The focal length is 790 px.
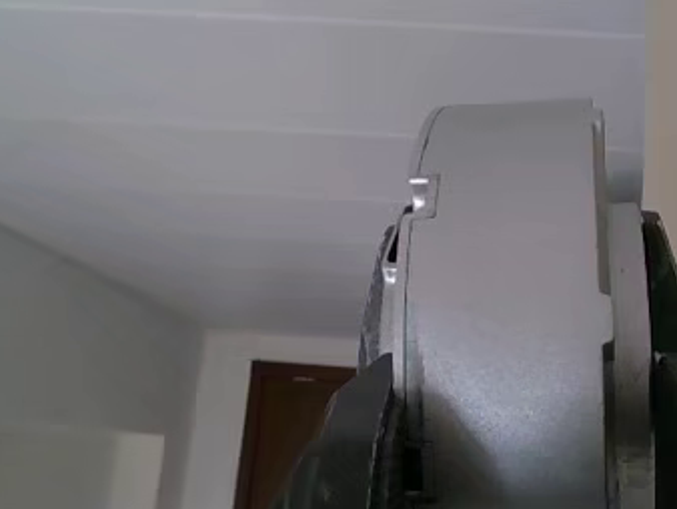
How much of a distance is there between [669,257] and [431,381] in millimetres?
45

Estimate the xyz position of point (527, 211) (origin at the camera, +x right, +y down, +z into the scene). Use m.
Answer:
(0.023, -0.005, 0.093)

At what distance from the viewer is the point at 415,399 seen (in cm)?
8.8

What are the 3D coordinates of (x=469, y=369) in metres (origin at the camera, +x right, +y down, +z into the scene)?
(0.015, 0.013, 0.087)

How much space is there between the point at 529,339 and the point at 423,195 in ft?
0.078

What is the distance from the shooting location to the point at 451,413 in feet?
0.285

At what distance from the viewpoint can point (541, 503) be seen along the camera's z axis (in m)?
0.085

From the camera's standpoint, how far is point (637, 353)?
0.088m

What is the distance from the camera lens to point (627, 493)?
87mm

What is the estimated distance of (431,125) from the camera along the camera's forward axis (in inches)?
4.22

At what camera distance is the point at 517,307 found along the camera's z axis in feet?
0.287

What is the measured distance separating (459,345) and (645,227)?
3.6 centimetres

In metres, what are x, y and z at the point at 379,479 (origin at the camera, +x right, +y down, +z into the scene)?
(0.004, 0.021, 0.073)

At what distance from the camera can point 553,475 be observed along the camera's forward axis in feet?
0.274

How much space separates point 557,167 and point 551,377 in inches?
1.07

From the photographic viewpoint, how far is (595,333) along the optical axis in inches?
3.28
